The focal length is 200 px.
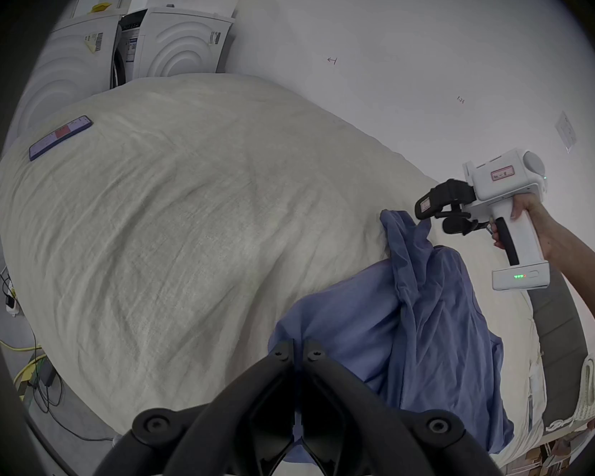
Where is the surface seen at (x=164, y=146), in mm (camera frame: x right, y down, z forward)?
(-210, -148, 258)

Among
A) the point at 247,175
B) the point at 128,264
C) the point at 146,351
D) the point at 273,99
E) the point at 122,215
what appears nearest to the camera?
the point at 146,351

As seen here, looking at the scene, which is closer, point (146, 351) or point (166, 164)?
point (146, 351)

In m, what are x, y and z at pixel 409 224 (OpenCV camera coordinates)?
(0.188, -0.026, 0.309)

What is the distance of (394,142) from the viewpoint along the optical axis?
916 mm

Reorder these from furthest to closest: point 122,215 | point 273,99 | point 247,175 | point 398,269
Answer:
point 273,99 > point 247,175 > point 398,269 > point 122,215

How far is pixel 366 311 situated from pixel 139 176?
0.317 meters

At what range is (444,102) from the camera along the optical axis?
0.681m

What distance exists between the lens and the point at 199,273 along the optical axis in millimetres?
170

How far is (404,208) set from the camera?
433mm

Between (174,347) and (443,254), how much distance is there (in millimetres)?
369

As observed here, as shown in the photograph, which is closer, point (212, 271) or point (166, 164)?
point (212, 271)

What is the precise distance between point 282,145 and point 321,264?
0.267m

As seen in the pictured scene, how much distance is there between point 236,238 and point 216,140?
21.7 cm

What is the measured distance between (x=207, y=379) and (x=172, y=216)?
16.5 cm

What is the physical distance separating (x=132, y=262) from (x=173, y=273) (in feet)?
0.145

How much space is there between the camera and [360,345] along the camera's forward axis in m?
0.164

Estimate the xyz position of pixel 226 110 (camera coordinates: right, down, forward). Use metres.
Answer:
(-0.169, -0.309, 0.412)

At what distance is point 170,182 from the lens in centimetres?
22.1

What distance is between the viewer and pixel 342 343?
155 millimetres

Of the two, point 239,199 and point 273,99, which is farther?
point 273,99

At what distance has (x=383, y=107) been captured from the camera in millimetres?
833

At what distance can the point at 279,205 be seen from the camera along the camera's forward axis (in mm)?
267
